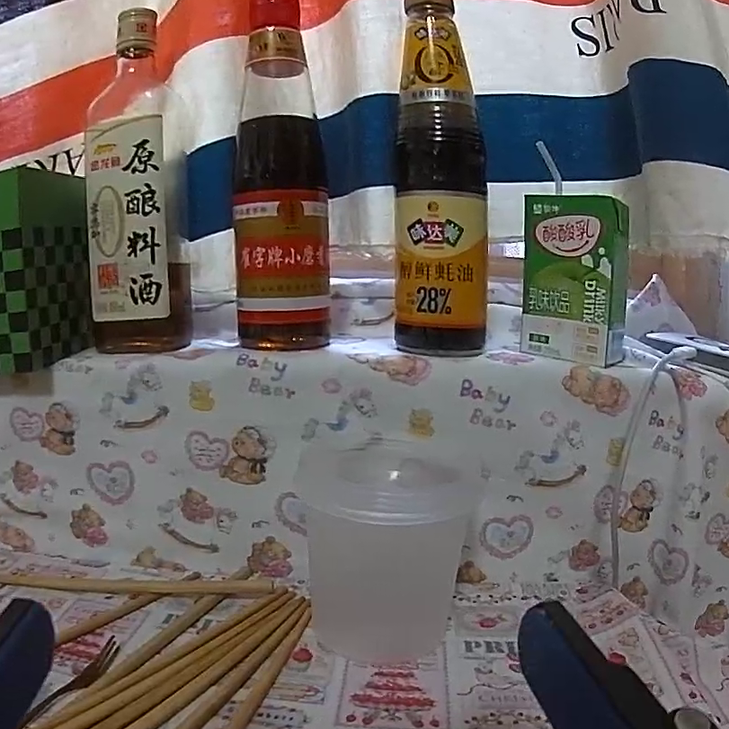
- How wide does the translucent plastic cup seen at 386,557 measure in m? Number only.
= 0.077
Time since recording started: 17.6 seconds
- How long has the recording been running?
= 17.6 seconds
- how far away is the green drink carton seen at 575,279 from the camera in this shot
[m] Number only.
= 0.298
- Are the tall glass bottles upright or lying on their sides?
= They are upright.
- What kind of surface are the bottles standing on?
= They stand on a raised ledge covered with white cloth printed with teddy bears, hearts and rocking horses.
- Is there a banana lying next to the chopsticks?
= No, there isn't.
